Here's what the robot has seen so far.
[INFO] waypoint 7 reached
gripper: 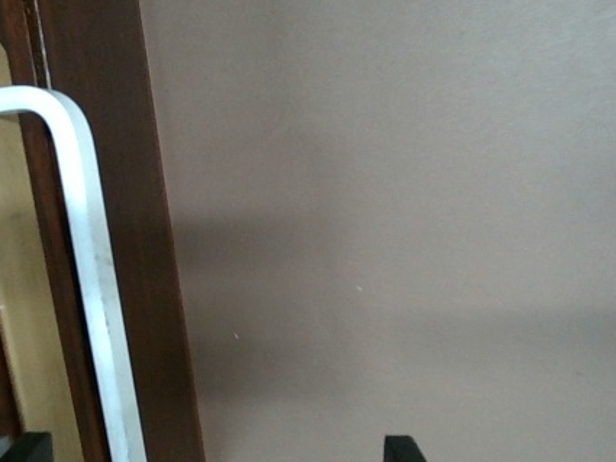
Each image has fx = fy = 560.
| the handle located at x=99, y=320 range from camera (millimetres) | 174 |
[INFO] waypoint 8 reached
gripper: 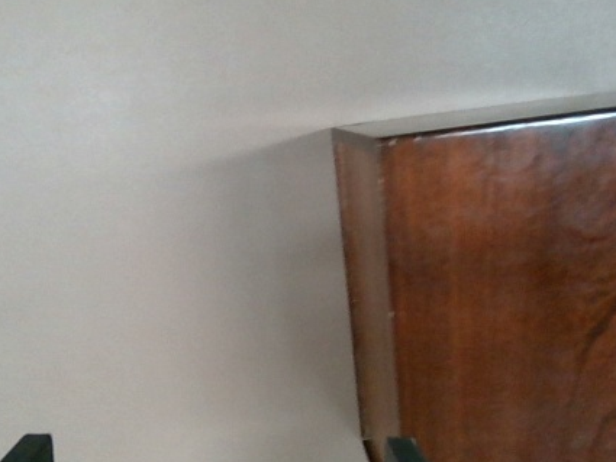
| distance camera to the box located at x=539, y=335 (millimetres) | 384 |
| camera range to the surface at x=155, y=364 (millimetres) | 586 |
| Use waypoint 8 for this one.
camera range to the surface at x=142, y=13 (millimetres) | 516 |
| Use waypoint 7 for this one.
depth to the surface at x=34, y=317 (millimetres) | 182 |
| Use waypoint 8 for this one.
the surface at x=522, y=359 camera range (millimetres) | 386 |
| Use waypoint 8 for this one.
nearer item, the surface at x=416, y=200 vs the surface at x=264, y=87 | surface at x=416, y=200 |
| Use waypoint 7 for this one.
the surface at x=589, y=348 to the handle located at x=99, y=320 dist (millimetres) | 263 |
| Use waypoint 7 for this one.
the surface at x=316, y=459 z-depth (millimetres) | 347 |
